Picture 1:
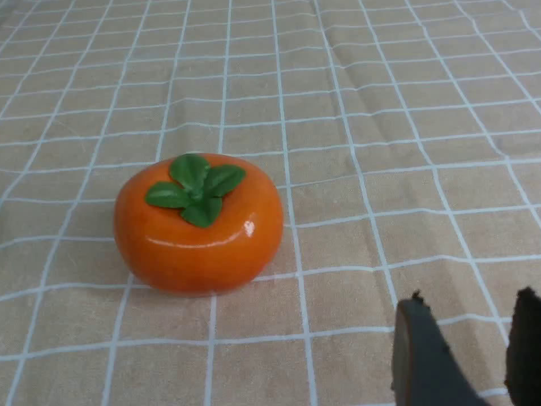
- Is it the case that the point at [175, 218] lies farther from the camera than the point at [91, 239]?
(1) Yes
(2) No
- (2)
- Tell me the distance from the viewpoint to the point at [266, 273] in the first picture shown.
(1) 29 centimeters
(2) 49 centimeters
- (1)
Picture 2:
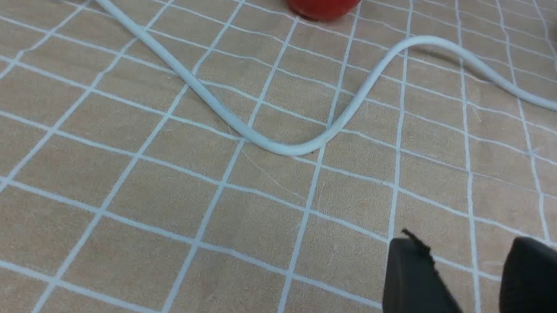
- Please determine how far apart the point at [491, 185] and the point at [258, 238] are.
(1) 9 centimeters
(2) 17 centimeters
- (2)
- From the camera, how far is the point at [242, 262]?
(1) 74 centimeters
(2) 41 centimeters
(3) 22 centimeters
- (3)
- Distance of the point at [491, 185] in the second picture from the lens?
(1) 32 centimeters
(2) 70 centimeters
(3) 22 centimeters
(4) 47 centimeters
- (1)
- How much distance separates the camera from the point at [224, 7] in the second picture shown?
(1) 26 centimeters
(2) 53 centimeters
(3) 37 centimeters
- (3)
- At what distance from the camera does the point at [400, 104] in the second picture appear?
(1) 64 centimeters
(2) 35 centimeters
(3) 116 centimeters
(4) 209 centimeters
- (2)
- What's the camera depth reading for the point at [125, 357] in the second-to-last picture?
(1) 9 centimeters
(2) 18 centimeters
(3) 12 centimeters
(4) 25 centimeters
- (4)
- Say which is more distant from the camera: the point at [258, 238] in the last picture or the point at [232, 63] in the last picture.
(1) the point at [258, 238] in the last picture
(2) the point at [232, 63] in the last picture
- (2)
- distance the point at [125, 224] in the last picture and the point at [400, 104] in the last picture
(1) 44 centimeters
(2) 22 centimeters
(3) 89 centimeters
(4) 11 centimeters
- (2)
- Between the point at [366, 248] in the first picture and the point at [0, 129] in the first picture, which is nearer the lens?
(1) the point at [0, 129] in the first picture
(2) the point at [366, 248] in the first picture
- (2)
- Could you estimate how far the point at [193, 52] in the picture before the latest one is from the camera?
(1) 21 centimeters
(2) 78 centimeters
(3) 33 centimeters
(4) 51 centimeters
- (4)
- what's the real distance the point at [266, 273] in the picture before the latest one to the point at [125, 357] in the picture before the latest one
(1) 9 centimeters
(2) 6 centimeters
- (1)
